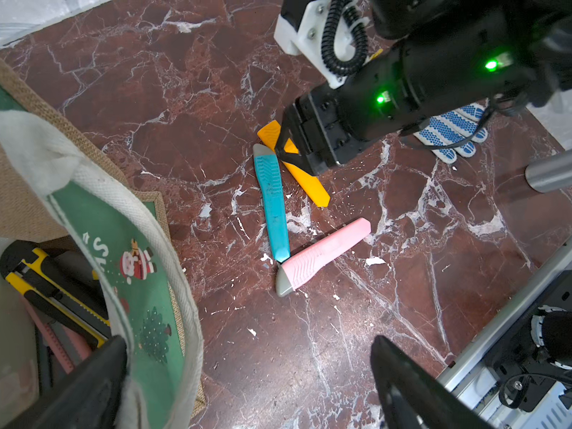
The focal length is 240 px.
wrist camera vertical offset from the gripper's centerline to the marble at pixel (x=172, y=76)
Round it.

10 cm up

sideways offset the marble at pixel (x=172, y=76) vs gripper
Round it.

12 cm to the left

Moving forward 25 cm along where it's aimed, does the hand stay short of the marble at pixel (x=172, y=76)? (yes/no)

yes

